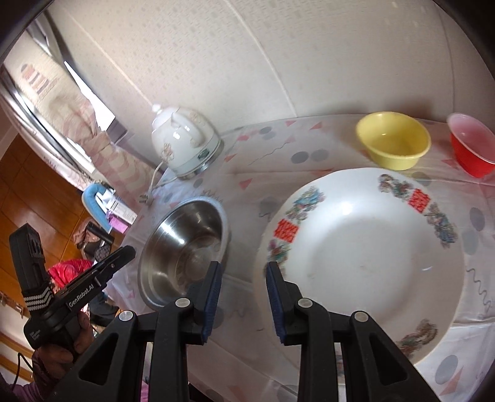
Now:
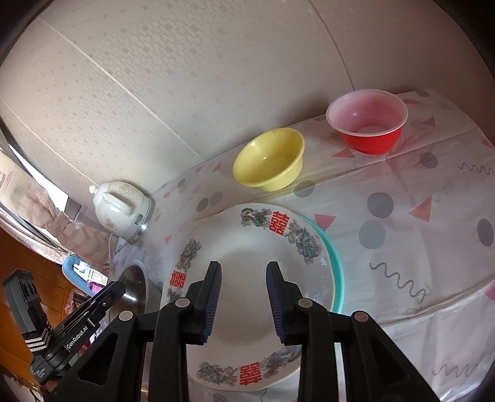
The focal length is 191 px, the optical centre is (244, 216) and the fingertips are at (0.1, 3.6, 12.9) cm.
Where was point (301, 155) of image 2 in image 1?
[428, 147]
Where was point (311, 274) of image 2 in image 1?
[445, 259]
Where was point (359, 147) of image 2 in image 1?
[466, 164]
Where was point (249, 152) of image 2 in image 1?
[373, 121]
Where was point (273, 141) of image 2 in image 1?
[394, 122]
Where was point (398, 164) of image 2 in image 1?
[487, 192]
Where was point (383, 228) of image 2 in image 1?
[477, 239]
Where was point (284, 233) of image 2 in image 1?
[424, 212]
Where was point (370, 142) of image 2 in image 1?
[477, 163]
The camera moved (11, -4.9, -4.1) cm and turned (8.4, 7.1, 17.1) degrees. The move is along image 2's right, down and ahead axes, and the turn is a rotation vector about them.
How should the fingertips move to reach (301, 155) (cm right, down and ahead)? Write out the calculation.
In image 1: (428, 147)
Lens distortion: too large to triangulate
Depth by eye ≈ 22.4 cm
Right of the camera ≈ 7.3 cm
Down from the camera ≈ -7.6 cm
From the fingertips = (right, down, depth) − fingertips = (7.3, -7.6, 22.4) − (0.1, 3.6, 12.9) = (7.2, -11.2, 9.5) cm
Between the fingers? no
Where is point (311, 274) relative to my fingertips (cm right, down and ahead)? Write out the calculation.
In image 1: (445, 259)
Lens distortion: too large to triangulate
Depth by eye ≈ 14.7 cm
Right of the camera ≈ 5.6 cm
Down from the camera ≈ 4.9 cm
From the fingertips = (right, down, depth) − fingertips = (5.6, 4.9, 14.7) − (0.1, 3.6, 12.9) = (5.5, 1.3, 1.8) cm
Between the fingers? no
